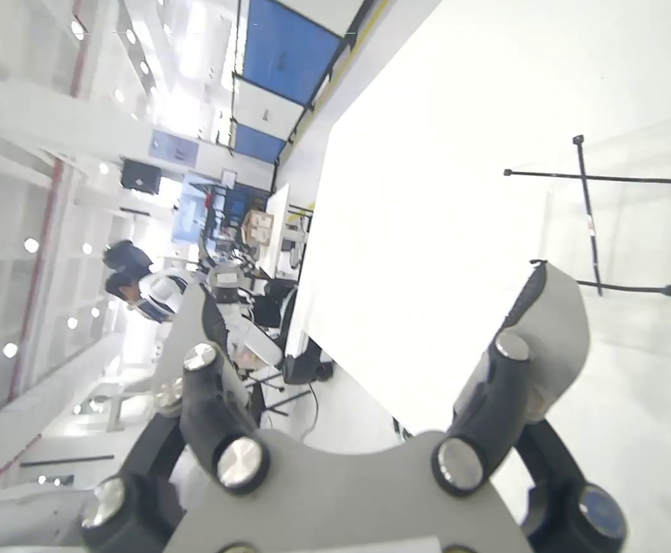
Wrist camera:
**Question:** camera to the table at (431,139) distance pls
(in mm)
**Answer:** About 371 mm from the camera.

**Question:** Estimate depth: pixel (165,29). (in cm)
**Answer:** Estimated at 384.0 cm.

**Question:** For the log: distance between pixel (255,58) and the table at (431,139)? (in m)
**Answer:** About 3.424 m apart.

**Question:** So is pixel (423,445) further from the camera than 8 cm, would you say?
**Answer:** Nope.

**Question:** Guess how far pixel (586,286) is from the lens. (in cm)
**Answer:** Looks like 17.3 cm.

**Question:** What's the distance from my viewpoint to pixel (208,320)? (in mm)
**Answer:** The depth is 105 mm.

